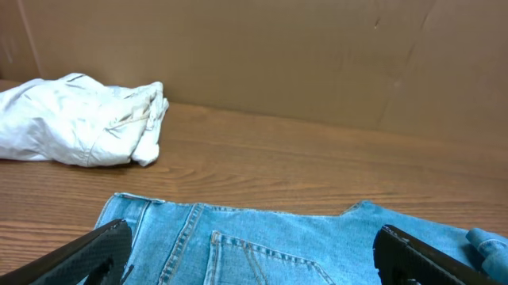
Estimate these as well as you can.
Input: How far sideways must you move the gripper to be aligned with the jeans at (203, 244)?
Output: From here, 5.6 cm to the left.
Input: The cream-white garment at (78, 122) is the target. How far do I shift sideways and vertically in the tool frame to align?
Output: It's 25.1 cm to the left and 6.0 cm down in the gripper's frame.
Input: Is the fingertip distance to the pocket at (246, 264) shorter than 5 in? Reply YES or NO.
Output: NO
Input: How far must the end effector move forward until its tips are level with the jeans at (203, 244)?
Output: Something like 13.3 cm.
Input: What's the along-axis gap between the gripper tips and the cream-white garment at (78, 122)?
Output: The cream-white garment at (78, 122): 26.6 cm.
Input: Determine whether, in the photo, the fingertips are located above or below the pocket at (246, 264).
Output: The fingertips appear above the pocket at (246, 264) in the photo.
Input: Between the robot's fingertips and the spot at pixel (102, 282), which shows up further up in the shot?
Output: The robot's fingertips are further up in the shot.
